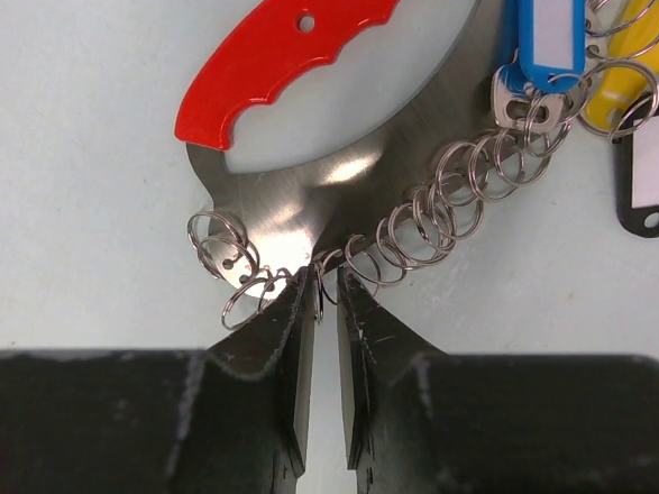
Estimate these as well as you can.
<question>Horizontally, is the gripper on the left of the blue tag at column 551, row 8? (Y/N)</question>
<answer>Y.</answer>
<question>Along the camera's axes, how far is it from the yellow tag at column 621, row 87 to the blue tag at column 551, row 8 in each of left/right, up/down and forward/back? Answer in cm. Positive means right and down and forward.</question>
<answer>(-2.6, -2.3, -0.6)</answer>
